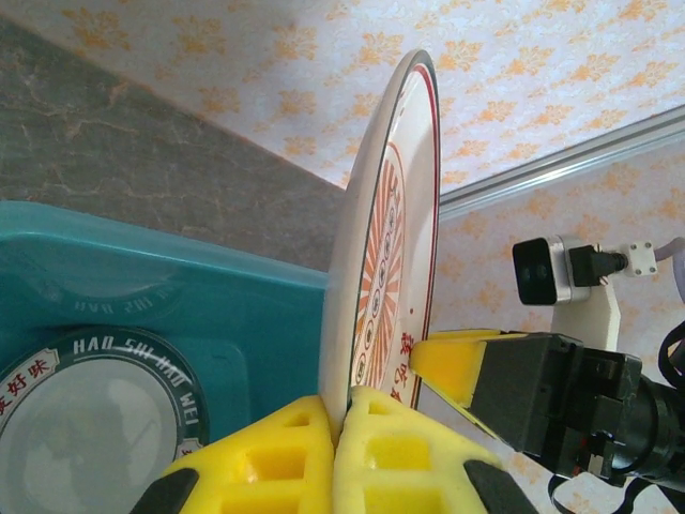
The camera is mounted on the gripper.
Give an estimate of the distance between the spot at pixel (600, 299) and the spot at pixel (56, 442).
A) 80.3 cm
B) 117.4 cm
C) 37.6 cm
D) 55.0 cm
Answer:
C
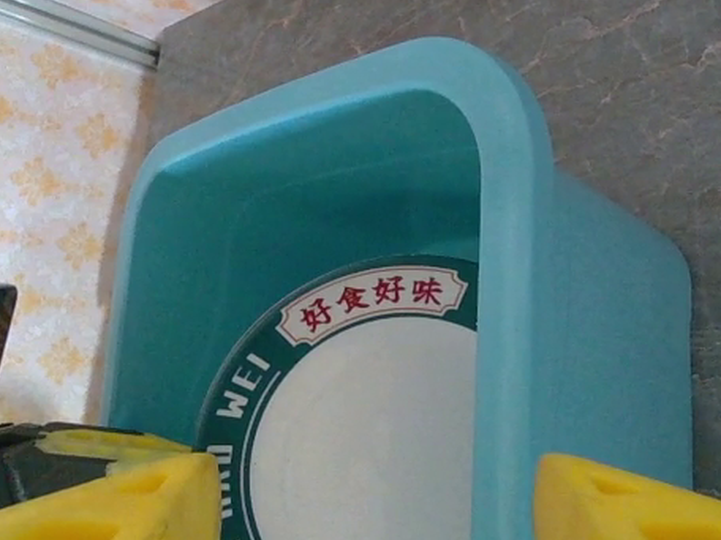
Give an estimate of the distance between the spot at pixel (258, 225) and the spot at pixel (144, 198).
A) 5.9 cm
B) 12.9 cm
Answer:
A
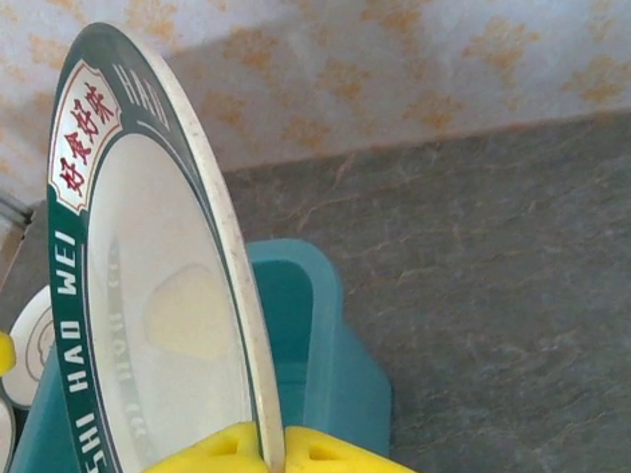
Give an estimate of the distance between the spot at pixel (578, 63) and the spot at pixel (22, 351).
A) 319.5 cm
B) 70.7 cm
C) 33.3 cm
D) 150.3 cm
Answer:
B
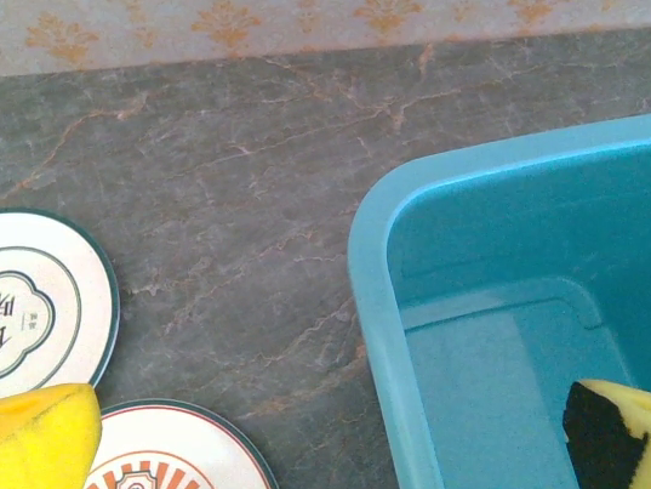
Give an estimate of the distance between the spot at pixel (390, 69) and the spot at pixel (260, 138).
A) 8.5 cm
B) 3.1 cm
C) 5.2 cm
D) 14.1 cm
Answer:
D
